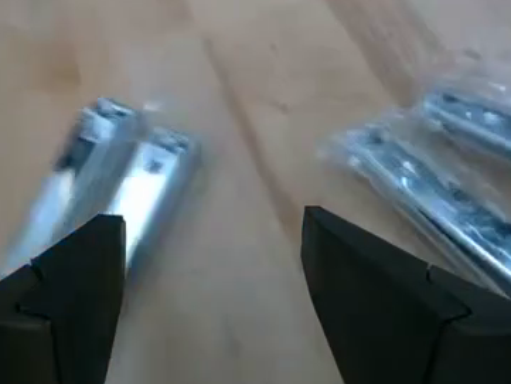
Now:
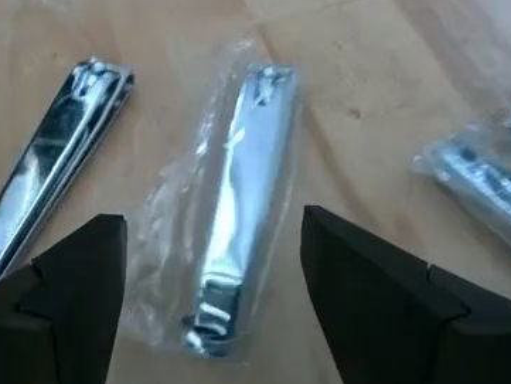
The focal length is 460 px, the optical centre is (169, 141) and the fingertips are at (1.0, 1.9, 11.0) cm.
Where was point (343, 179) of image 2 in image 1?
[267, 169]
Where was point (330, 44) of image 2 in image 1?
[265, 47]
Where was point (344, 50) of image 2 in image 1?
[278, 51]
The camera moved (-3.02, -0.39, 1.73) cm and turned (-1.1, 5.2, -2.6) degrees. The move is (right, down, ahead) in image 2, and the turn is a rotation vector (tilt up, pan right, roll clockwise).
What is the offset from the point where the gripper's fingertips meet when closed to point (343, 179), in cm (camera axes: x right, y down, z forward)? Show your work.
Match in image 1: (267, 169)
Lens distortion: small
Without the rotation = (267, 169) rotated by (1.1, -5.2, 2.6) degrees = (223, 163)
Disparity in x = 223 − 343 = -120 px
Pixels from centre = 223 − 169 = 54 px
Depth = (focal length × move right − pixels from centre × move ahead) / disparity = (460 × (-3.02) − 54 × 1.73) / (-120) = (-1389.2 − 93.42) / (-120) = -1482.62 / (-120) = 12.4 cm
Right of the camera = (x − centre x) × depth / focal length = (343 − 169) × 12.4 / 460 = 4.7 cm
Down from the camera = (y − centre y) × depth / focal length = (179 − 141) × 12.4 / 460 = 1.0 cm
Offset = (right, down, depth) − fingertips = (4.7, 1.0, 12.4) − (1.0, 1.9, 11.0) = (3.7, -0.9, 1.4) cm
Between the fingers? no
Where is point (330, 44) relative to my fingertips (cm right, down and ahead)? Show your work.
Match in image 1: (265, 47)
Lens distortion: small
Without the rotation = (265, 47) rotated by (1.1, -5.2, 2.6) degrees = (227, 43)
Disparity in x = 227 − 330 = -103 px
Pixels from centre = 227 − 169 = 58 px
Depth = (focal length × move right − pixels from centre × move ahead) / disparity = (460 × (-3.02) − 58 × 1.73) / (-103) = (-1389.2 − 100.34) / (-103) = -1489.54 / (-103) = 14.5 cm
Right of the camera = (x − centre x) × depth / focal length = (330 − 169) × 14.5 / 460 = 5.1 cm
Down from the camera = (y − centre y) × depth / focal length = (44 − 141) × 14.5 / 460 = -3.1 cm
Offset = (right, down, depth) − fingertips = (5.1, -3.1, 14.5) − (1.0, 1.9, 11.0) = (4.1, -5.0, 3.5) cm
Between the fingers? no
